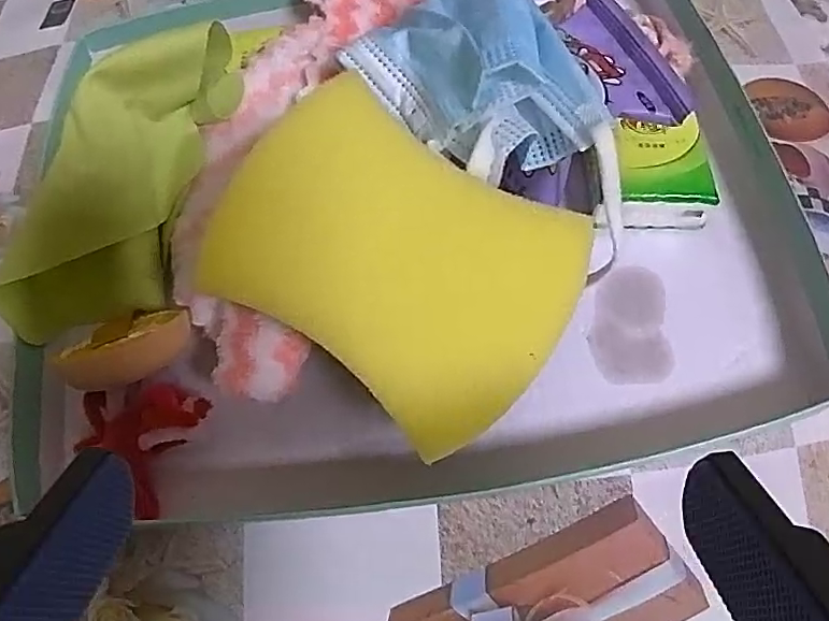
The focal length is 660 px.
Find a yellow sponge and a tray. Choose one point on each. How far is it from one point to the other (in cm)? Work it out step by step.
Yellow sponge: pixel (441, 284), depth ~ 16.2 cm
Tray: pixel (757, 333), depth ~ 22.1 cm
Offset across the image ~ 12.6 cm
Depth offset = 22.1 - 16.2 = 5.9 cm
Straight-line distance = sqrt(offset across the image**2 + depth offset**2) = sqrt(12.6**2 + 5.9**2) = 13.9 cm
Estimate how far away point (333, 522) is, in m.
0.207
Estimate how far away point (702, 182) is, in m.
0.227
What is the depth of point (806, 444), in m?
0.202
